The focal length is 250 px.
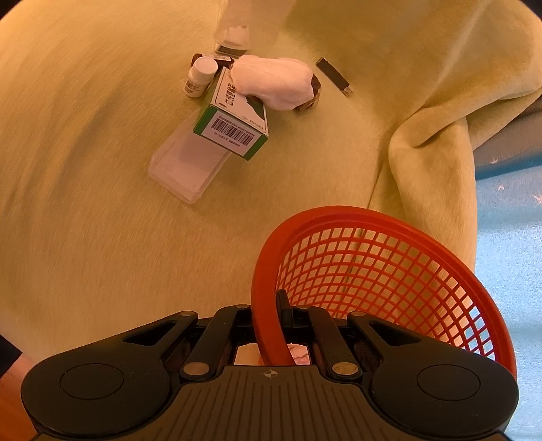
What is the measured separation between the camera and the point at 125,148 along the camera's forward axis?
0.20 meters

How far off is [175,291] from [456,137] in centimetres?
38.2

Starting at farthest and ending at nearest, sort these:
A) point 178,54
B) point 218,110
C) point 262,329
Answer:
point 178,54 > point 218,110 > point 262,329

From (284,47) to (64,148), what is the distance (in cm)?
29.6

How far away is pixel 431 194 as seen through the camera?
0.889 ft

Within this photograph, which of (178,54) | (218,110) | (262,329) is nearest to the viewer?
(262,329)

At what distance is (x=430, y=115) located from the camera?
266 mm

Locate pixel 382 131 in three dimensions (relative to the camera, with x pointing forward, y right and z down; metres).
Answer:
(0.325, 0.180, -0.146)

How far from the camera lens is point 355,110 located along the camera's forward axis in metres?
0.32

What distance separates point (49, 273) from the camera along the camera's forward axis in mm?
155

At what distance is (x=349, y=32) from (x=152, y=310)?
0.44m

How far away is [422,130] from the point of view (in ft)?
0.93

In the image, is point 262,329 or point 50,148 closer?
point 262,329

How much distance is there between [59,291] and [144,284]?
0.259 feet

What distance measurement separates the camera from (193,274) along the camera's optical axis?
21.3cm

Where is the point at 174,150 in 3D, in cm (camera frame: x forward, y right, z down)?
(21.7, -7.9, -7.4)

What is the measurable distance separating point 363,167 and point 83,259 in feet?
1.11

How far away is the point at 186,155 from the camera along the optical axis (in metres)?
0.22

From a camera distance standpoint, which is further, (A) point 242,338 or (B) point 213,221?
(B) point 213,221

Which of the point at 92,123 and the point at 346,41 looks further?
the point at 346,41

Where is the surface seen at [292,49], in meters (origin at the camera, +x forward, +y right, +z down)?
(0.288, 0.044, -0.252)

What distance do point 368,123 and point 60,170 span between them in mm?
380

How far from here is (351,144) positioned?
31.2 cm
